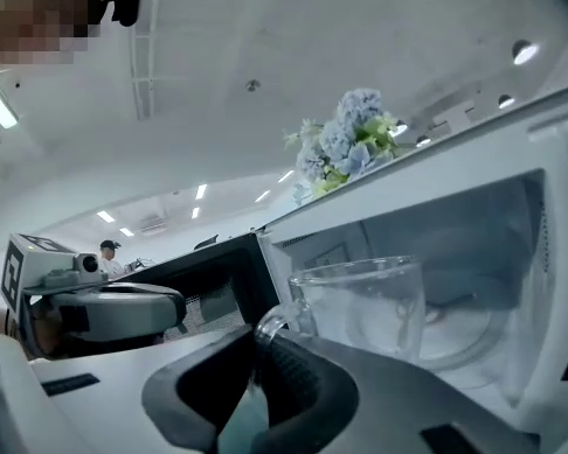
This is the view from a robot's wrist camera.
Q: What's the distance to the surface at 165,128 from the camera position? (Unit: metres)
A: 2.071
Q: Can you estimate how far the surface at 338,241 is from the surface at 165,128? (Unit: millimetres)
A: 2902
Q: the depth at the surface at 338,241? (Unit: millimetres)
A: 386
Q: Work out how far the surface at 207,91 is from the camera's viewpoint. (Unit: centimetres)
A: 212.9
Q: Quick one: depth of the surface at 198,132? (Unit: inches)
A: 93.5
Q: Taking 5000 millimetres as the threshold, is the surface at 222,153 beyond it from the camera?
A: no
